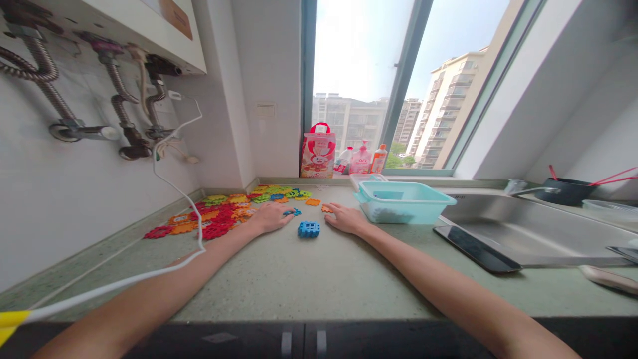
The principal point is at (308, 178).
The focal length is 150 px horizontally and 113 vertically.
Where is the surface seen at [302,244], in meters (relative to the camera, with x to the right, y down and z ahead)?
(-0.016, 0.222, 0.387)

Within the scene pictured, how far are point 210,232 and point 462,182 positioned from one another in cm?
124.1

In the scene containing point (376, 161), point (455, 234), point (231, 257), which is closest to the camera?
point (231, 257)

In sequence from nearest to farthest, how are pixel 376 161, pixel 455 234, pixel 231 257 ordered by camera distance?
pixel 231 257, pixel 455 234, pixel 376 161

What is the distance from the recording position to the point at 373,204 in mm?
454

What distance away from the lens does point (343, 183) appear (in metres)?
0.77

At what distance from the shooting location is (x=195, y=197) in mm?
604

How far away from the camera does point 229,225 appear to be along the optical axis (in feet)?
1.47

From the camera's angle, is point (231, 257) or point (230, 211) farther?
point (230, 211)

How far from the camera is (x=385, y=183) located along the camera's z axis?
0.57 metres

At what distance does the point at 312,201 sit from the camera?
602mm

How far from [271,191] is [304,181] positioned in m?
0.18

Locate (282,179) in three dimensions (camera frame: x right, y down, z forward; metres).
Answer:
(-0.138, 0.016, 0.793)

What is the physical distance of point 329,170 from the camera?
30.60 inches

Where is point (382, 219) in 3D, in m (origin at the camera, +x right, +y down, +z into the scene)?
(0.222, 0.168, 0.466)

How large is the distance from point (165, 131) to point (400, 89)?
0.94m

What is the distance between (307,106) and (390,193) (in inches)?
24.92

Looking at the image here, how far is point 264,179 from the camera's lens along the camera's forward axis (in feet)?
2.58

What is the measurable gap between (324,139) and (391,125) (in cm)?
37.1

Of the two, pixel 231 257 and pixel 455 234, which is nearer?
pixel 231 257

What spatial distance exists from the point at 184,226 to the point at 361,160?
0.77m

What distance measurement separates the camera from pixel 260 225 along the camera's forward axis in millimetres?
400
